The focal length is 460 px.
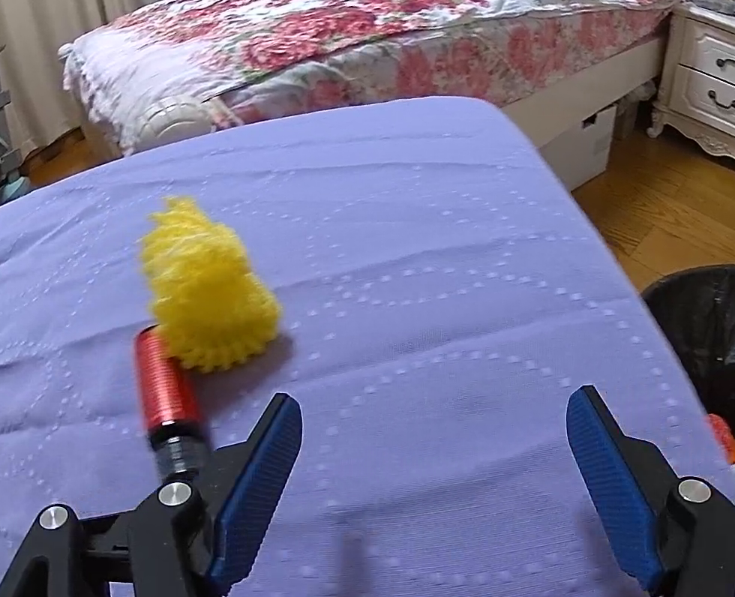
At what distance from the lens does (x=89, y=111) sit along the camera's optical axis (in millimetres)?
720

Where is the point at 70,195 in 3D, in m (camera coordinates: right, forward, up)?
(-0.258, 0.328, 0.083)

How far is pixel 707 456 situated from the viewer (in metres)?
0.123

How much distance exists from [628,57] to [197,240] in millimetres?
1401

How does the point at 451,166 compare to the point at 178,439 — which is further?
the point at 451,166

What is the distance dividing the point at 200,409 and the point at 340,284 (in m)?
0.083

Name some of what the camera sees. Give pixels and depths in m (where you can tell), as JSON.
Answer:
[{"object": "yellow foam net", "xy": [209, 278]}, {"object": "white nightstand", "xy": [727, 79], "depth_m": 1.053}, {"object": "floral cover", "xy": [374, 19], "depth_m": 0.596}, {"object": "purple-covered table", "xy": [427, 244], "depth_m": 0.218}]

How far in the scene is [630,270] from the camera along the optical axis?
1010mm

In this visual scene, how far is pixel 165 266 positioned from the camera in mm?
163

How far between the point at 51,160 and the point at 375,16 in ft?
8.056

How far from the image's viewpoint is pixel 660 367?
15.1cm

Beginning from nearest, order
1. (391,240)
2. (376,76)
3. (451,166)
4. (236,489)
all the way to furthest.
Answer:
(236,489) < (391,240) < (451,166) < (376,76)

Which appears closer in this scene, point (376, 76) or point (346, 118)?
point (346, 118)

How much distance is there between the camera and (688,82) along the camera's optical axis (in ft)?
3.868

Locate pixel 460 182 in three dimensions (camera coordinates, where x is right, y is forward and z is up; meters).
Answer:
(0.052, 0.252, 0.066)

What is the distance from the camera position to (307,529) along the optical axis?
0.136m

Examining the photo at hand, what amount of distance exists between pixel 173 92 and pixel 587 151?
112.6 centimetres

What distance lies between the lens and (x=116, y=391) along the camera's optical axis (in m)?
0.185
